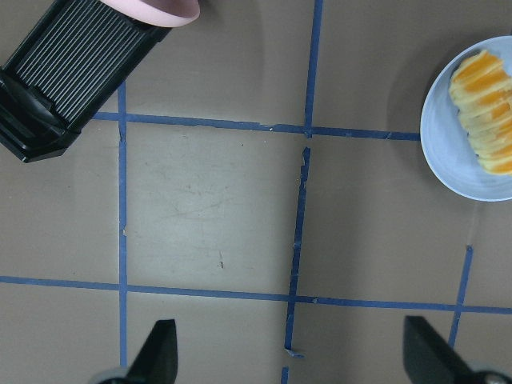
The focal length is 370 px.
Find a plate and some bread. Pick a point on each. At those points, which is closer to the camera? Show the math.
Plate: at (450, 156), depth: about 48.2 cm
Bread: at (481, 84), depth: about 42.4 cm
Comparison: 42.4 < 48.2
Closer: bread
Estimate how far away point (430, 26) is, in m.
0.453
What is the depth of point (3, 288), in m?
0.529
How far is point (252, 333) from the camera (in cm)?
54.3
